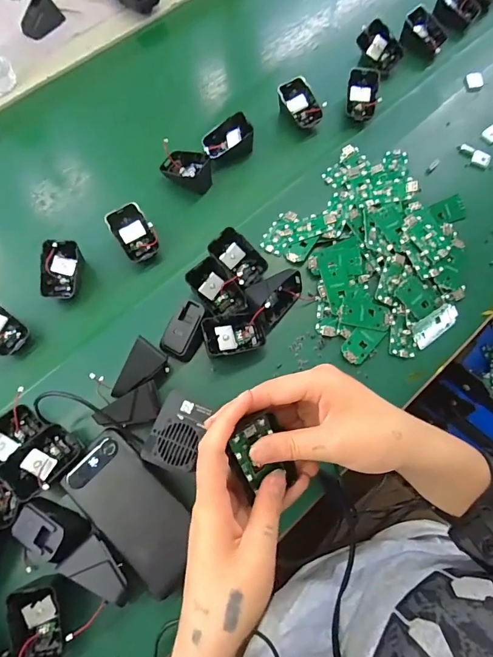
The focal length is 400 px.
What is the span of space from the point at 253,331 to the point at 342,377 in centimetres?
19.0

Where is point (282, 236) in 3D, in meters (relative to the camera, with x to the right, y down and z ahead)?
(0.046, -0.117, 0.505)

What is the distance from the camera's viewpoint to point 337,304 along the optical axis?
0.472m

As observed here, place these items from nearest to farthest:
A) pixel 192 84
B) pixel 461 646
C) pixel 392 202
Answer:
pixel 461 646
pixel 392 202
pixel 192 84

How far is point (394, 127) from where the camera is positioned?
56.7 cm

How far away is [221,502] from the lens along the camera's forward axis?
25.3cm

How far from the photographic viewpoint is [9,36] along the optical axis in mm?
656

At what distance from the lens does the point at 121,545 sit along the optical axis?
37.8 cm

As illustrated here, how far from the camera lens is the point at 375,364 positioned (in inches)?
18.09

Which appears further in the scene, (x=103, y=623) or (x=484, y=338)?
(x=484, y=338)

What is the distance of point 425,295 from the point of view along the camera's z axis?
0.471 meters

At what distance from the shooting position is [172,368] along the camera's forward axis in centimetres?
45.0

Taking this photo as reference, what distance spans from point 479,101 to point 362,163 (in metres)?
0.225

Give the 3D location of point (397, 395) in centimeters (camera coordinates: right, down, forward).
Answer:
(17.1, 7.6, 44.9)

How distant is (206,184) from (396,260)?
0.267 metres

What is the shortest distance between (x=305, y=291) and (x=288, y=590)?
0.338 metres

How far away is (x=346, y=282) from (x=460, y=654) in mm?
356

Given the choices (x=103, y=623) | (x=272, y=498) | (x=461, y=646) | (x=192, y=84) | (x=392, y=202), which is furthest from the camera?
(x=192, y=84)

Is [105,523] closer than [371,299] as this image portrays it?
Yes

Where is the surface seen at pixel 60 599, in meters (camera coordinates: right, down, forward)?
(-0.164, 0.238, 0.349)

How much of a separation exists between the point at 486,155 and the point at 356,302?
30.4 cm

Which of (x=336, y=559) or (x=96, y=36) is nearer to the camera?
(x=336, y=559)

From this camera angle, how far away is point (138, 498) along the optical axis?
38.8 cm
